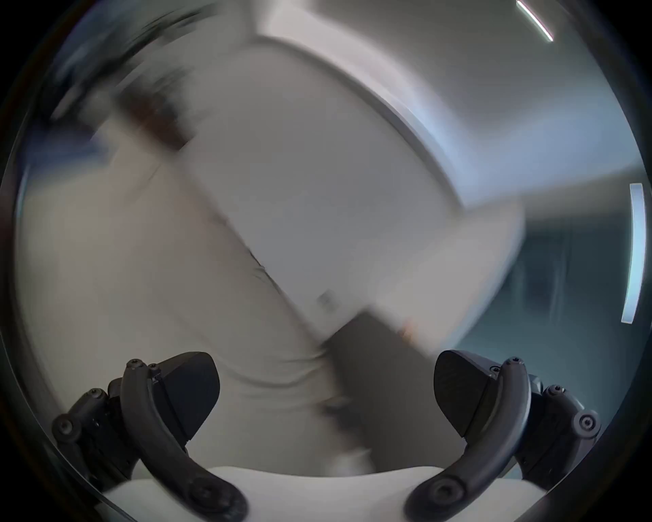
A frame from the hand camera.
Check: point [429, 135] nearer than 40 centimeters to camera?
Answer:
No
